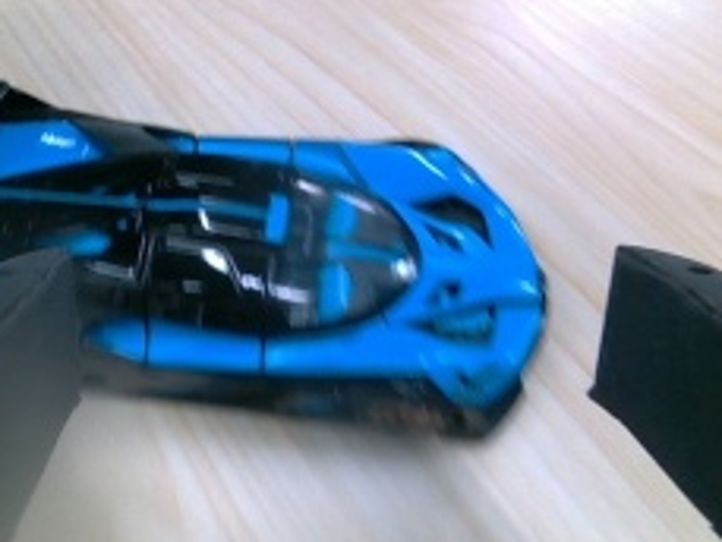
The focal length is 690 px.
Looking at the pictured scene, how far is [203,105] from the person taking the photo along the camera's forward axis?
0.205 meters

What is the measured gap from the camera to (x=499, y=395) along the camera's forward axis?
0.149m

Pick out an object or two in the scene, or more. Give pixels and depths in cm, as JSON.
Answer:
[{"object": "car", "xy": [244, 256], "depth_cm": 14.6}]

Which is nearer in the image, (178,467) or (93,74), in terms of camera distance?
(178,467)

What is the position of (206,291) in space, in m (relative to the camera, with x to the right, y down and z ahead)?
(-0.033, 0.004, 0.142)

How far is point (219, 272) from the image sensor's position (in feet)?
0.471

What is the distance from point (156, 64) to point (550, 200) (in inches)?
5.02

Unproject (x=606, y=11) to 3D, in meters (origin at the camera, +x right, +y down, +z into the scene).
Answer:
(0.082, -0.087, 0.237)

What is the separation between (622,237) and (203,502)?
12.7cm

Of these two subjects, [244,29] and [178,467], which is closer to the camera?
[178,467]

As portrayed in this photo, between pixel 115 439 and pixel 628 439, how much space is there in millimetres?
117

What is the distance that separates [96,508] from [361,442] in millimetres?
60

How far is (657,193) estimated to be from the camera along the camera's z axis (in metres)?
0.200

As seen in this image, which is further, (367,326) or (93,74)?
(93,74)

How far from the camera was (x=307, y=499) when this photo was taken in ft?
0.496

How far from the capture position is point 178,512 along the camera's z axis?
147 millimetres

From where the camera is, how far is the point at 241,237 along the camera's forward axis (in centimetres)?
14.8

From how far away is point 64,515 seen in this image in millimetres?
144
